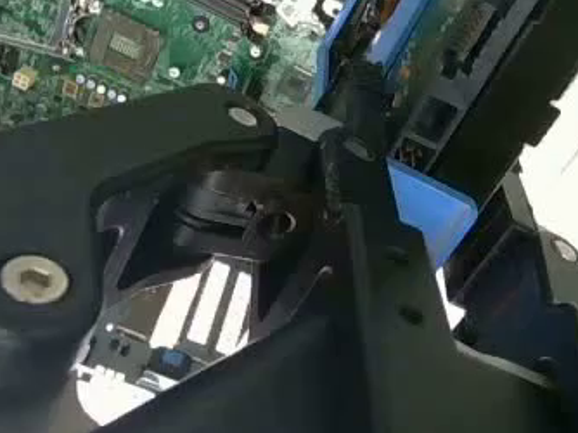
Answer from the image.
Prompt: Depth-wise, pixel (559,132) or pixel (89,302): which comes first? Tell me briefly.
Response: The nearer to the camera, of pixel (559,132) and pixel (89,302), is pixel (89,302).

Prompt: Along the viewing direction, how far away is pixel (198,6)? A rough figure will do. Tell me briefly.
Response: Measured from the camera, pixel (198,6) is 0.43 m away.

Prompt: What is the Euclidean distance between pixel (481,149) and pixel (198,6)? A rough figure will do. Tell me briefly.
Response: The 3D distance between pixel (481,149) and pixel (198,6) comes to 0.35 m.

Prompt: Distance of pixel (151,298) relative to pixel (89,302)? A rough figure will do. Tell me briefly.
Response: The direct distance between pixel (89,302) and pixel (151,298) works out to 0.43 m.

Prompt: Quick one: depth of pixel (374,324)? A rough figure will do. Tell me briefly.
Response: In this image, the depth of pixel (374,324) is roughly 0.08 m.

Prompt: From where this photo was taken, how far away is pixel (151,298)? A rough figure will do. Tell me briefly.
Response: Seen from the camera, pixel (151,298) lies at a depth of 0.49 m.

